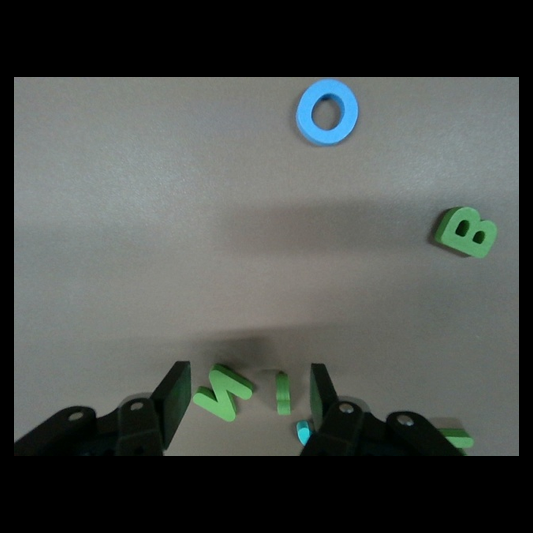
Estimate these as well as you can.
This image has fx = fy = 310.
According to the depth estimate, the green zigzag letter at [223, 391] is 20.0 cm from the camera.
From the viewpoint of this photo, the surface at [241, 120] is 17.3 cm away.
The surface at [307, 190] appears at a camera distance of 18.2 cm.
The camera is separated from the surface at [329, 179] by 18.0 cm.
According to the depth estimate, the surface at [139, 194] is 18.1 cm from the camera.
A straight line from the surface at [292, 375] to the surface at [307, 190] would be 12.1 cm long.
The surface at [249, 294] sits 19.4 cm from the camera.
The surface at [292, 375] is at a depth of 20.6 cm.
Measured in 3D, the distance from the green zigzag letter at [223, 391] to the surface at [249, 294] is 6.7 cm.
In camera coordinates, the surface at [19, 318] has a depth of 19.6 cm.
